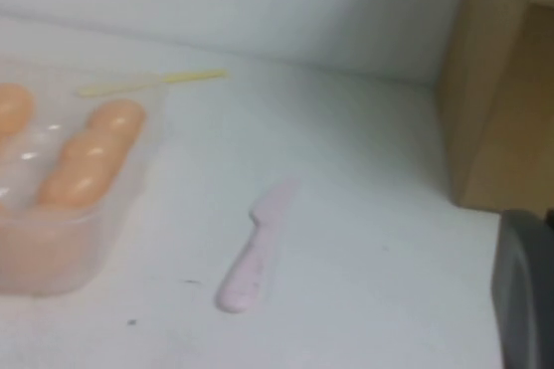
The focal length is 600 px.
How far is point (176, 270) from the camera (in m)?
0.388
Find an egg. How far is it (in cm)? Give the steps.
Location: (16, 99)
Edges: (17, 85), (17, 132)
Apparent size = 132 - 85 = 47 px
Actual size: about 4.0 cm
Depth = focal length * actual size / apparent size = 600 * 4.0 / 47 = 51.1 cm
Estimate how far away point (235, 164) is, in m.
0.518
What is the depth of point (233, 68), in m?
0.720
